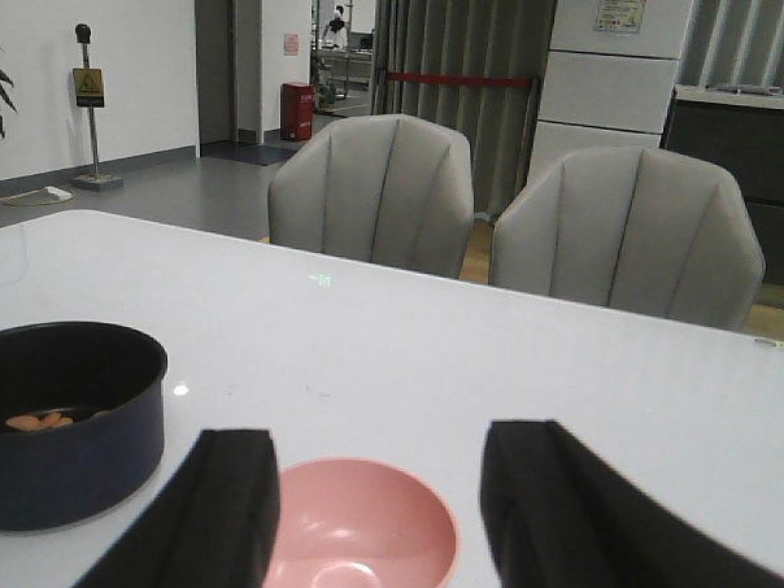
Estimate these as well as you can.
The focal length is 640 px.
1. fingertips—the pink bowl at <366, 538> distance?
Looks like 0.338 m.
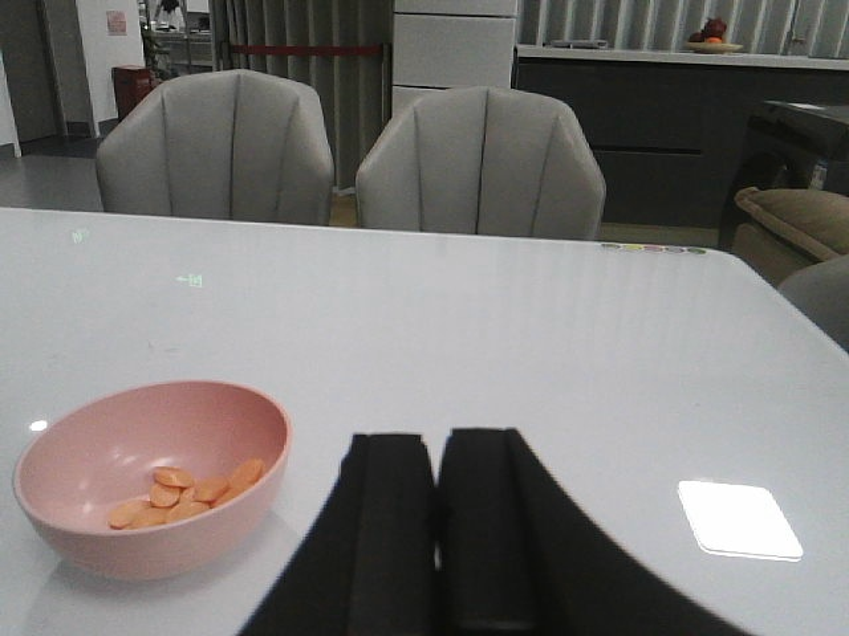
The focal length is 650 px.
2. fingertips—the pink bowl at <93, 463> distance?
Looks like 0.304 m.
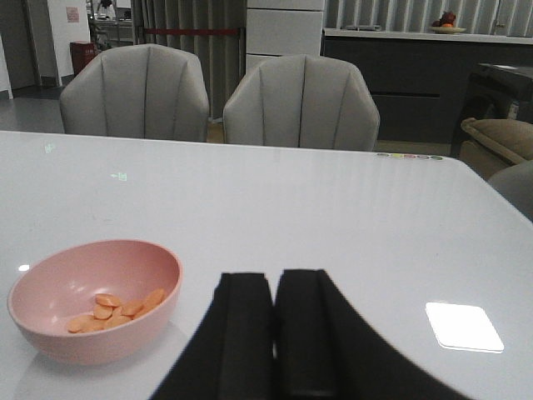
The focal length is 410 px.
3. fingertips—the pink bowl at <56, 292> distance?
Looks like 0.301 m.
